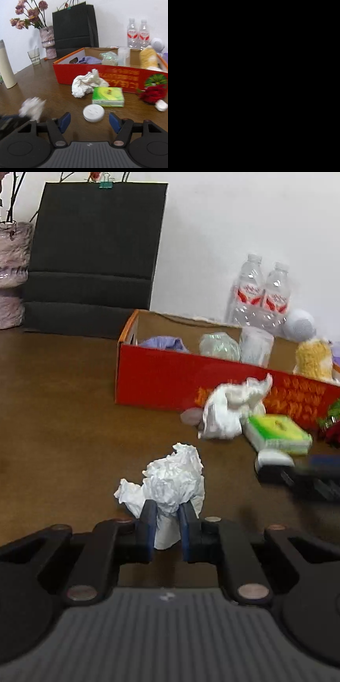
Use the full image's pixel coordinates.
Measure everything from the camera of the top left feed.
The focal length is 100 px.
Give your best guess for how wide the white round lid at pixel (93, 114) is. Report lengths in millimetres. 41 mm, roughly.
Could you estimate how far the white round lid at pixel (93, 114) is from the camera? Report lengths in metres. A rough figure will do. That's 0.18 m.
